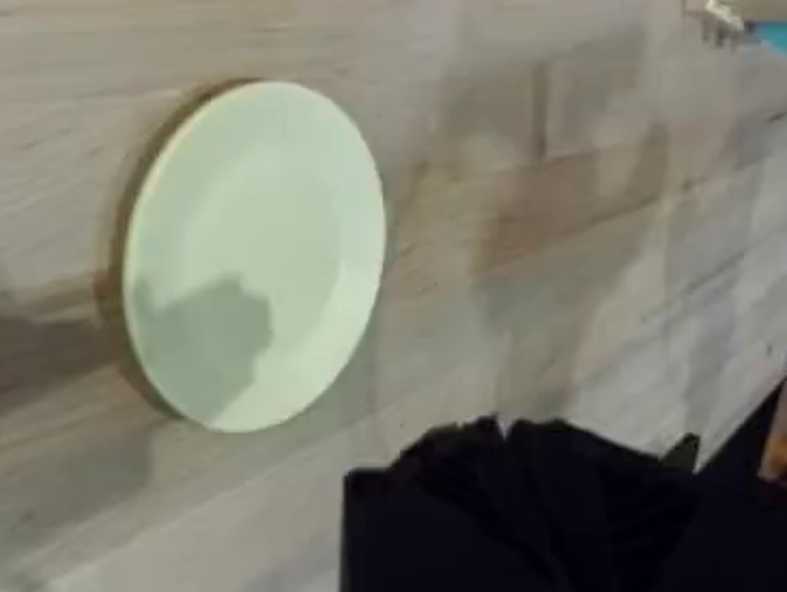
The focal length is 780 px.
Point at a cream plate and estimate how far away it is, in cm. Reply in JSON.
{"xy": [256, 255], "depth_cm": 26.0}
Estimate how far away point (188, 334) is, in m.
0.249
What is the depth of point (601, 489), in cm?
16.6
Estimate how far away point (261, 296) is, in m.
0.268
